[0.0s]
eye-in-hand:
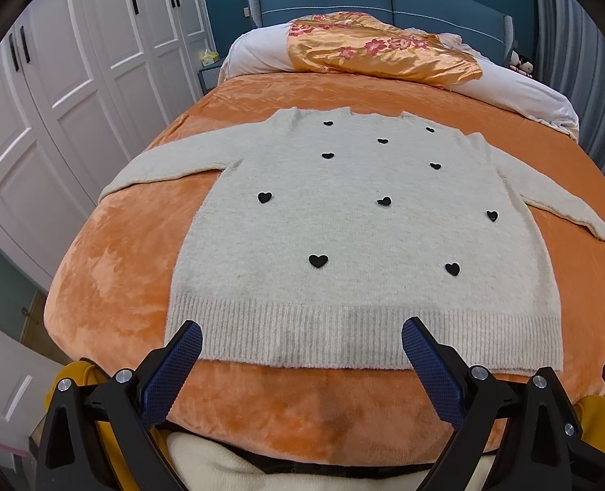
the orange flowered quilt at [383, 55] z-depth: 25.7 inches
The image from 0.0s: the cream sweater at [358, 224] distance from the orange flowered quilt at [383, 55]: 30.7 inches
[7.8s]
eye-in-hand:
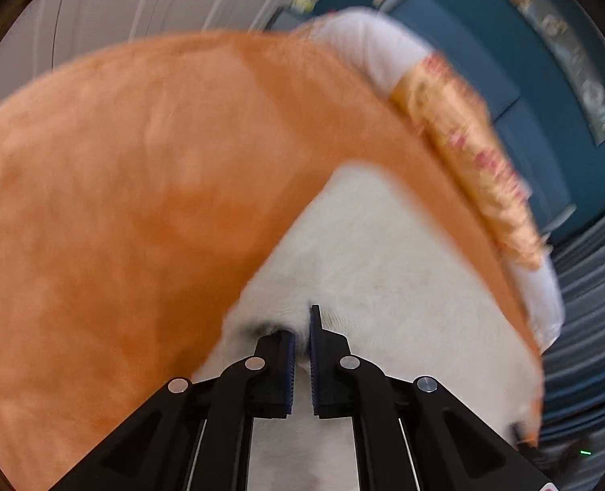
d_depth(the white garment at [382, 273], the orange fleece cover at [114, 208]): 3.6 inches
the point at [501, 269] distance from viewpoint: 22.4 inches
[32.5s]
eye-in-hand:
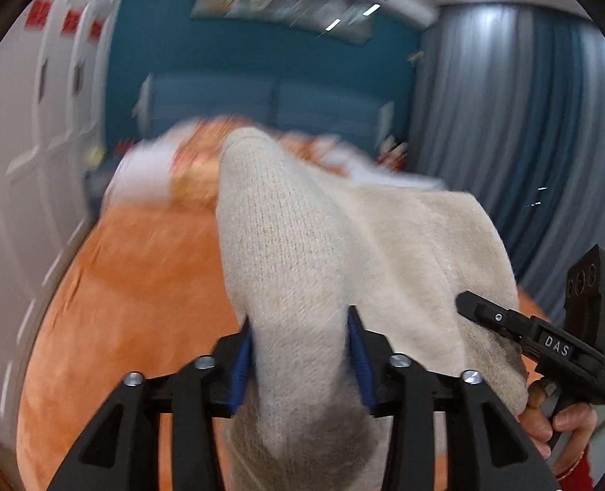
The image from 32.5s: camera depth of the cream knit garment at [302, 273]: 4.2 inches
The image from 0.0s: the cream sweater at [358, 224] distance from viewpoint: 10.9 inches
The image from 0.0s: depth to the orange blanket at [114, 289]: 10.3 inches
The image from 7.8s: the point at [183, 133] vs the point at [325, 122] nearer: The point at [183, 133]
